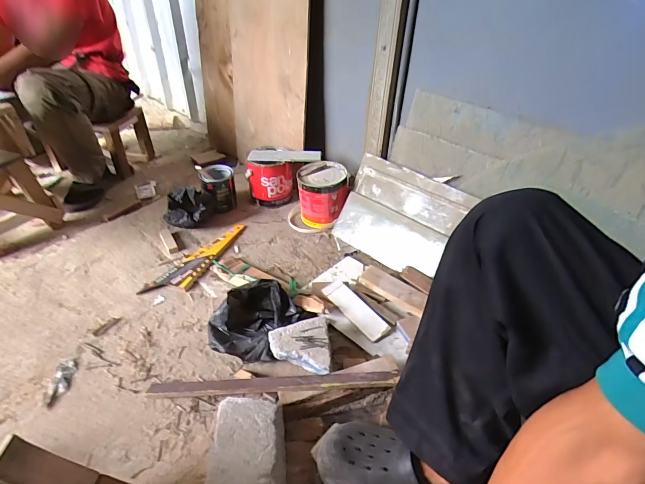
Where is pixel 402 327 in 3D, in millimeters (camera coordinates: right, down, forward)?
(184, 197, 866)

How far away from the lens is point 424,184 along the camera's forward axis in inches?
41.16

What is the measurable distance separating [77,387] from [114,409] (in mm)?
103

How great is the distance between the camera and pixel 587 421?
0.986ft

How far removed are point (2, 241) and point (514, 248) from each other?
1.383 meters

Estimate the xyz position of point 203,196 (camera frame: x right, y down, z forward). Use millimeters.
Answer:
(-352, -135, 1115)

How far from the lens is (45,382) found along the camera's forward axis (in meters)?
0.763

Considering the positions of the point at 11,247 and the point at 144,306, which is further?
the point at 11,247

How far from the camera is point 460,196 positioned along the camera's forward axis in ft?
3.166

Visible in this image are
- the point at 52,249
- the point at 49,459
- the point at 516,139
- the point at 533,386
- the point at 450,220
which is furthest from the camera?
the point at 52,249

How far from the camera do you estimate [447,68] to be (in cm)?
84.3

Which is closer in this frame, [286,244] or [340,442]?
[340,442]

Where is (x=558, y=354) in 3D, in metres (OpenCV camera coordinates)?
(0.221, 0.105, 0.353)

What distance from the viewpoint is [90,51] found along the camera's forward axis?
1196 mm

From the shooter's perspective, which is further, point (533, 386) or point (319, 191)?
point (319, 191)

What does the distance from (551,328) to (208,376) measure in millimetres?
653

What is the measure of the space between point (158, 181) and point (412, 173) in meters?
0.941

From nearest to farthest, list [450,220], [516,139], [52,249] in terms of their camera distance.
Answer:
[516,139], [450,220], [52,249]

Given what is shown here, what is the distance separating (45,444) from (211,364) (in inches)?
12.02

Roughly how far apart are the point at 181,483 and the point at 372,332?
460 mm

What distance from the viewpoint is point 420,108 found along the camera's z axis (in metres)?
1.012

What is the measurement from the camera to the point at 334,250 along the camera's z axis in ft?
3.627

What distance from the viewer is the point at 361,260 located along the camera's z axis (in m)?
1.069
